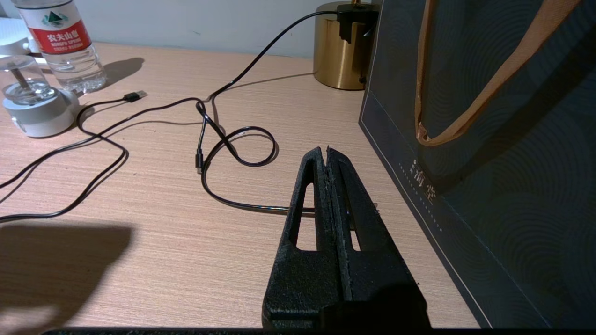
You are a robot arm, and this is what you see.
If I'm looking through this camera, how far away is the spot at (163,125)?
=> 41.5 cm
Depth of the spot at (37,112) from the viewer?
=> 36.6 cm
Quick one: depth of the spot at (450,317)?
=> 23.8 cm
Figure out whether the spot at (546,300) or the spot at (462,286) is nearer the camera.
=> the spot at (546,300)
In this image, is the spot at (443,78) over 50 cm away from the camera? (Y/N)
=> N
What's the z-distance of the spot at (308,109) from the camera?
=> 45.6 cm
